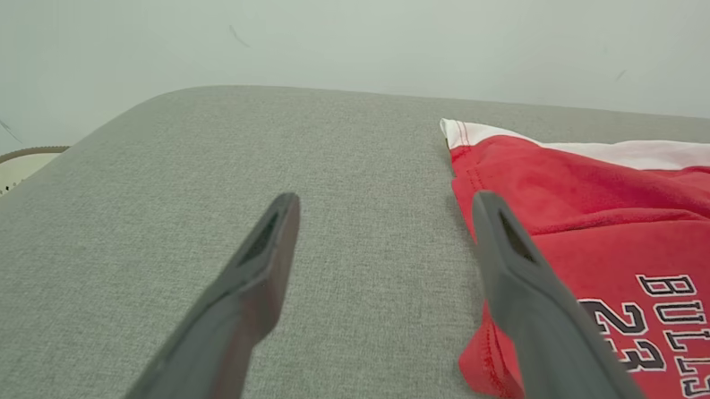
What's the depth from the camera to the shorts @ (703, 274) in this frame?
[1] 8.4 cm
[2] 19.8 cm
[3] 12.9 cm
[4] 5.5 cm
[2] 19.8 cm

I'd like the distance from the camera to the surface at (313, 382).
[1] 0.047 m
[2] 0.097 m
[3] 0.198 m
[3] 0.198 m

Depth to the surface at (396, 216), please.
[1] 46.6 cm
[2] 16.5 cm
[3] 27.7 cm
[3] 27.7 cm

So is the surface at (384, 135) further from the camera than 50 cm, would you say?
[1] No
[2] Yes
[1] No

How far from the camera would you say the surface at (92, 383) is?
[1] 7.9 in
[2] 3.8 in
[1] 7.9 in

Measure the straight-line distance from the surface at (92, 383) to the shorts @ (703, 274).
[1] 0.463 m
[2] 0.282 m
[2] 0.282 m

